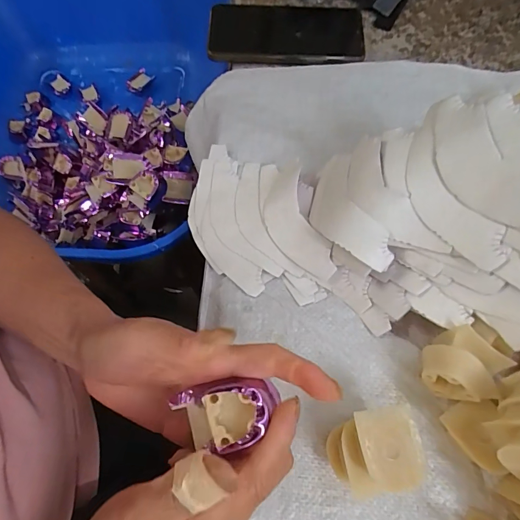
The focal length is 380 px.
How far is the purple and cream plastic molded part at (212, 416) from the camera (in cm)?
19.2
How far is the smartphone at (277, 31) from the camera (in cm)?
39.8
